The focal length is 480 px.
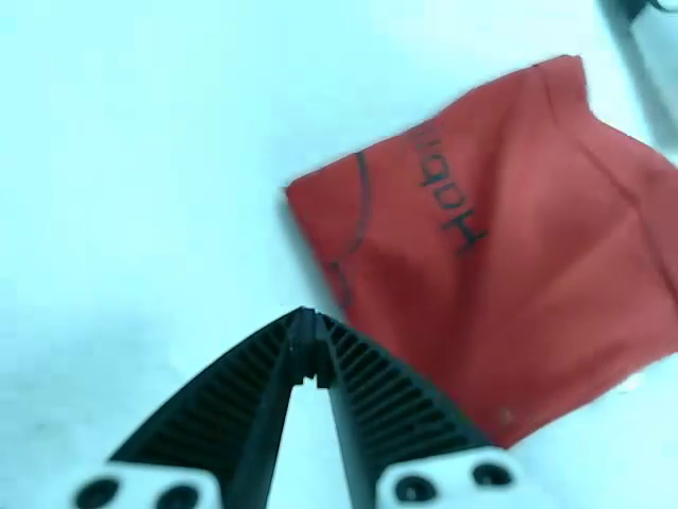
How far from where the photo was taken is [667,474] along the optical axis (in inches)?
8.18

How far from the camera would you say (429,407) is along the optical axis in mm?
94

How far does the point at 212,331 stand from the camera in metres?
0.218

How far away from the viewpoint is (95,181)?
0.765ft

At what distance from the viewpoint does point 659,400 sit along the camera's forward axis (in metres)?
0.216

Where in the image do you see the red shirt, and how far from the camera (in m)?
(498, 266), 0.202 m

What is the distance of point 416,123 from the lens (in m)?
0.245

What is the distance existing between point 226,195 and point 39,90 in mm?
112

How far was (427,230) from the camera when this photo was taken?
21.1cm

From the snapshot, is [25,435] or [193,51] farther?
[193,51]

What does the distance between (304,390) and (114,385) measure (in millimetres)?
83

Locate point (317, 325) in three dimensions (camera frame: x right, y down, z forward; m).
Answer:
(-0.006, 0.019, 0.128)

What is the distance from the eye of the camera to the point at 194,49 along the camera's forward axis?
0.827 feet

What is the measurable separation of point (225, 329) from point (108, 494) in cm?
14.8

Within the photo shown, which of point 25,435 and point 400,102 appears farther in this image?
point 400,102

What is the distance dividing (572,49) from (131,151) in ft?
0.773

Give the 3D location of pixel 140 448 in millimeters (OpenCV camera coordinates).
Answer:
(-34, 33, 82)
